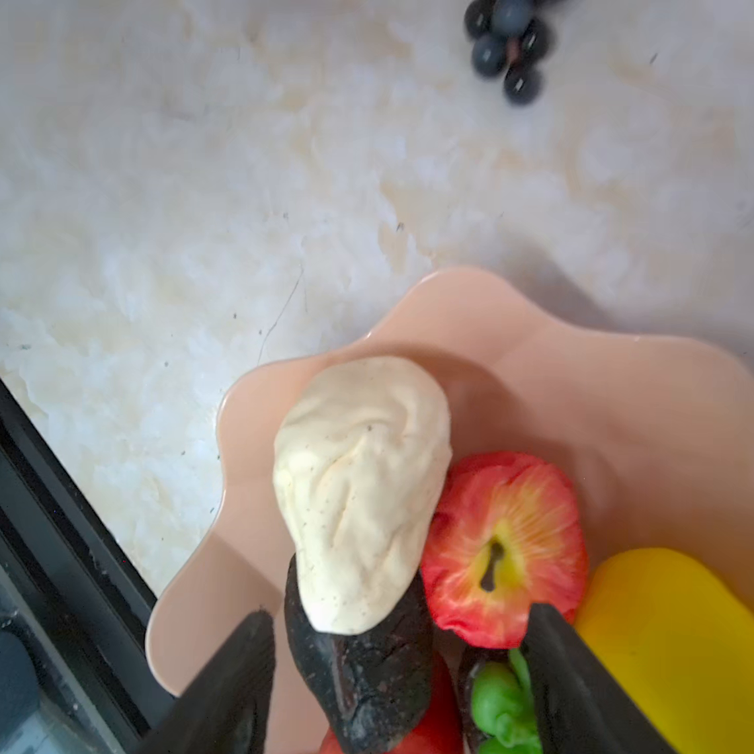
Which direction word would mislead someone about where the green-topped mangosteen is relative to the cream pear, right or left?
left

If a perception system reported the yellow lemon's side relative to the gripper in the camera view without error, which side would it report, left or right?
right

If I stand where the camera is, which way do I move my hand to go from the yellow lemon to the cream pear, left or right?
left

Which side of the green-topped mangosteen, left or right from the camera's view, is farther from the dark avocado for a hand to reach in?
right

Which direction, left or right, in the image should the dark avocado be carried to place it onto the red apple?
right

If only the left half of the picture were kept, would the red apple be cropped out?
yes

